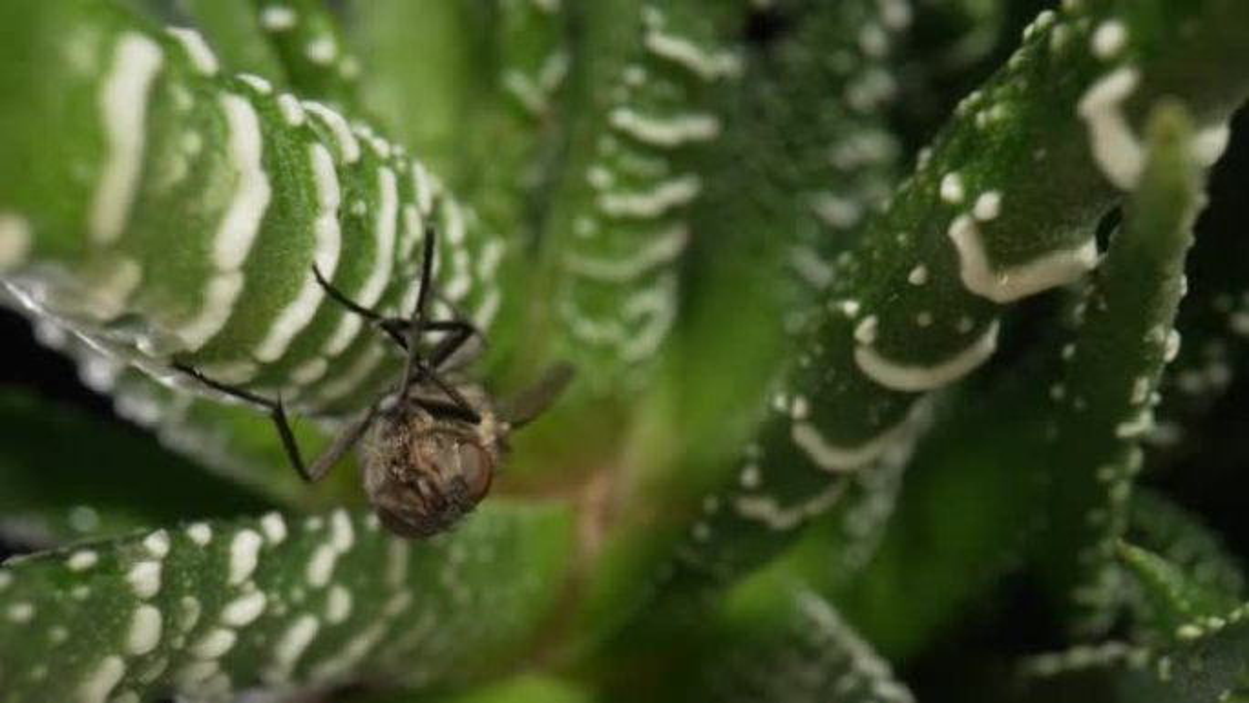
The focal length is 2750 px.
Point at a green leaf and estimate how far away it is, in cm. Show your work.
Pixel: (1120, 369)
Edges: (1080, 625), (1178, 106)
Span in pixels = √((1178 - 1080)² + (625 - 106)²) = 528 px
Real span ≈ 1.1 cm
Depth = focal length × real span / span in pixels = 2750 × 1.1 / 528 = 5.7 cm
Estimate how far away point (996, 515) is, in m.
0.07
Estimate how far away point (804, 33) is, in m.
0.07
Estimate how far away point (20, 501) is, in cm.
7.4
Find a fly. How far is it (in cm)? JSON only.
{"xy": [419, 420], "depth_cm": 6.1}
